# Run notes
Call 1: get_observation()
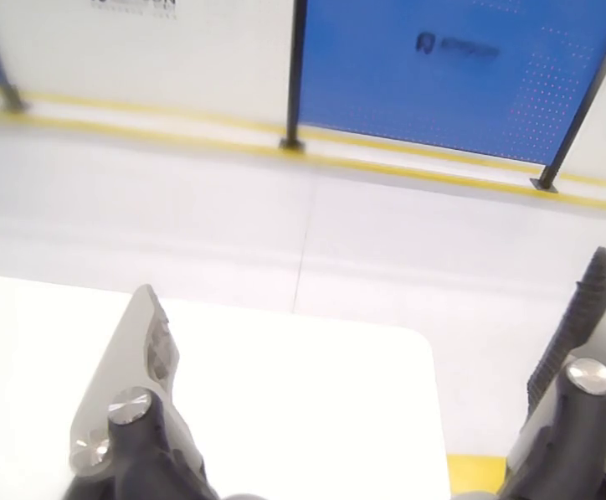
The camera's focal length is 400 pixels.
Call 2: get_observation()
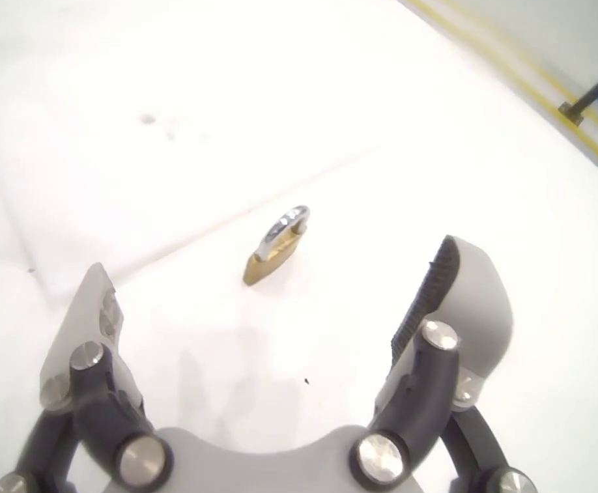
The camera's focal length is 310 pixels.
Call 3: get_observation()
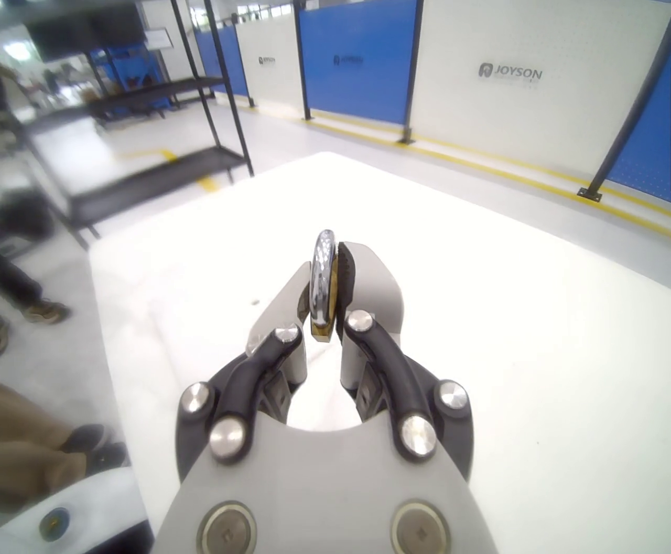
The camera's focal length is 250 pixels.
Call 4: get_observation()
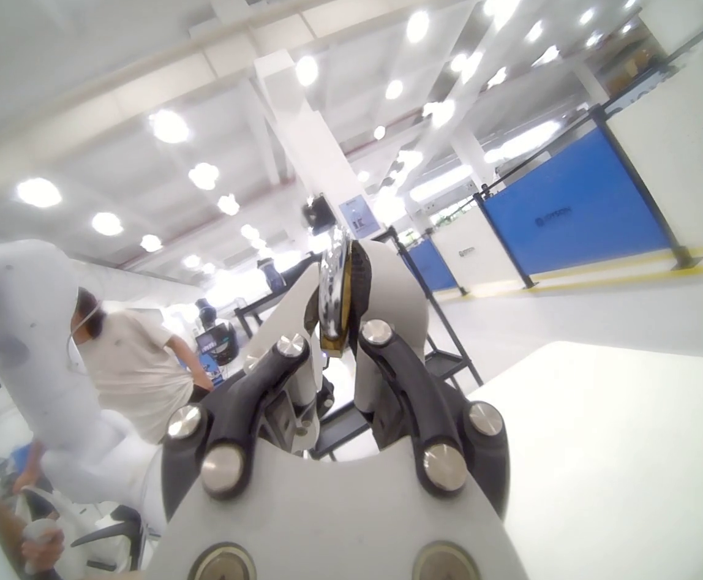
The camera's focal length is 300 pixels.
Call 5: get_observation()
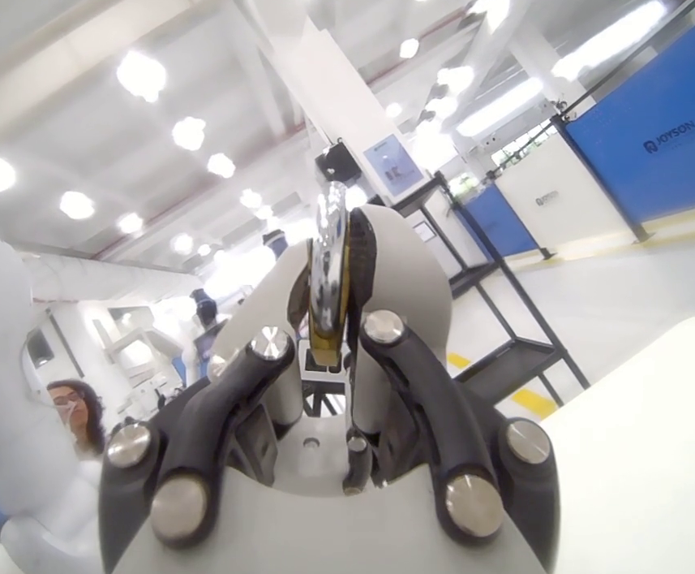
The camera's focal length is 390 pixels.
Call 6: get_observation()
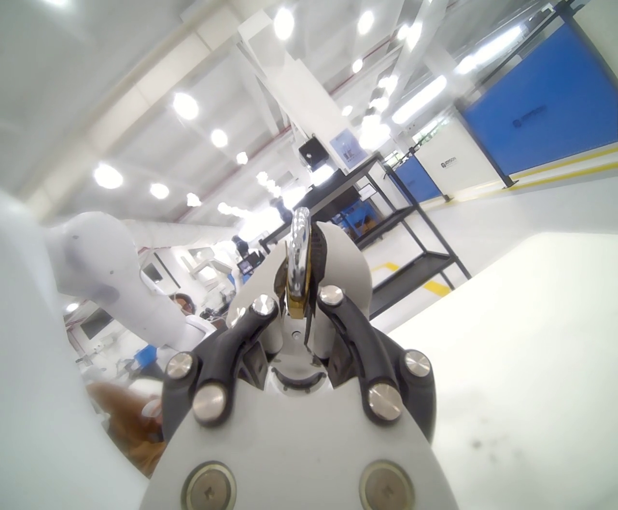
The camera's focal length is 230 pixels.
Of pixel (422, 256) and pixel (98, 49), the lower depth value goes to pixel (422, 256).
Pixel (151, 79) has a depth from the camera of 9 ft.
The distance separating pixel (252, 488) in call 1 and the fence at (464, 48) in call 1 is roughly 7 ft.
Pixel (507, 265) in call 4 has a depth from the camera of 11 ft.
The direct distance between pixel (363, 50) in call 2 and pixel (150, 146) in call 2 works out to 1 ft.
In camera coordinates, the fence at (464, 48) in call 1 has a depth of 6 ft.
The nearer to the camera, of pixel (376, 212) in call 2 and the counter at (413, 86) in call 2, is pixel (376, 212) in call 2.
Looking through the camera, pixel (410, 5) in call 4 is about 10 ft away.
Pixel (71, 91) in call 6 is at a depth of 8 ft.
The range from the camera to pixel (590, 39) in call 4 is 16 ft.
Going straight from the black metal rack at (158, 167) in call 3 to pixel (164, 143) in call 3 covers 6 ft.
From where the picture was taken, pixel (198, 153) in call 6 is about 15 ft away.
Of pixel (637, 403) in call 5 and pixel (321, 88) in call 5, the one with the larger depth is pixel (321, 88) in call 5.
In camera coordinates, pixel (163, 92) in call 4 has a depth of 9 ft.
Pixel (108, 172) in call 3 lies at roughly 7 ft from the camera.
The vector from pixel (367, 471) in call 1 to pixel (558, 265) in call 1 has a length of 5 ft.
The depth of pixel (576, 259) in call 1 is 5 ft.
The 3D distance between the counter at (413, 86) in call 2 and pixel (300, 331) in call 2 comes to 1 ft.
